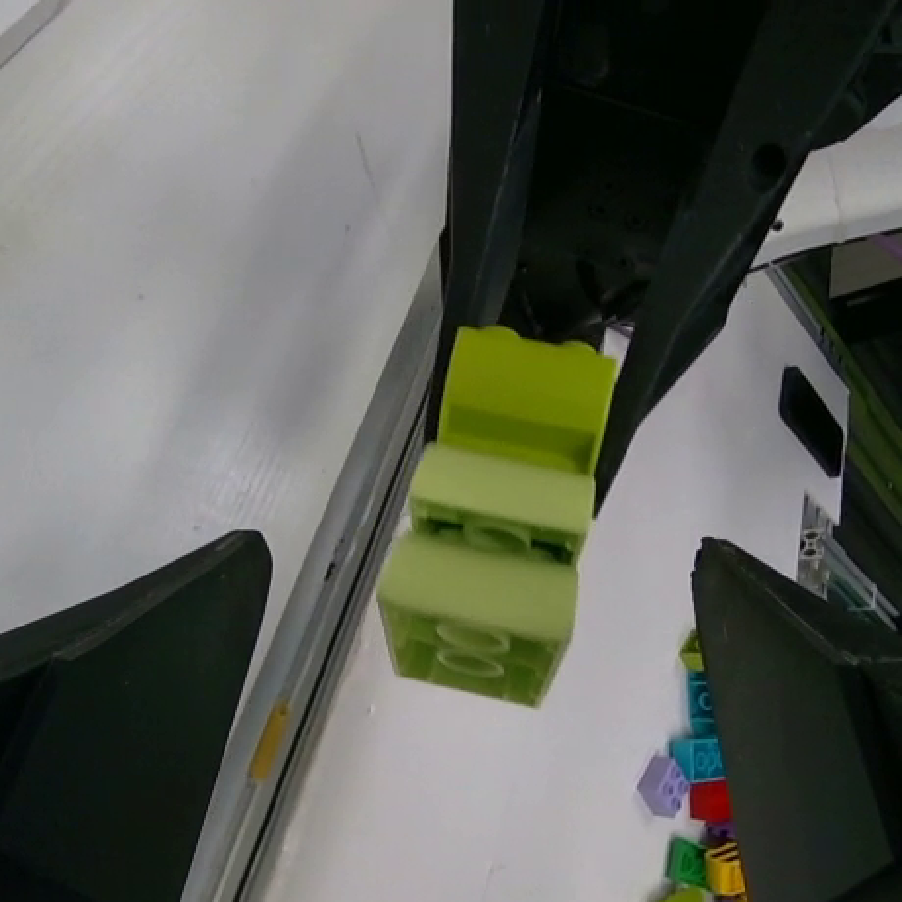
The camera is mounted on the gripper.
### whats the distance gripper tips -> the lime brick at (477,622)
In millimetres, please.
Estimated at 26 mm.

